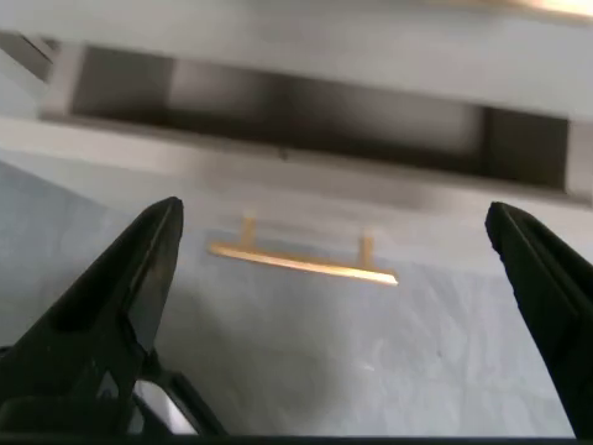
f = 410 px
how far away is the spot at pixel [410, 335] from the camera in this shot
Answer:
approximately 0.680 meters
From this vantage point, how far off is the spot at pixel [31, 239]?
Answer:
approximately 0.727 meters
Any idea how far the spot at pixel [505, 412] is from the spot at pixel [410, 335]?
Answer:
approximately 0.197 meters
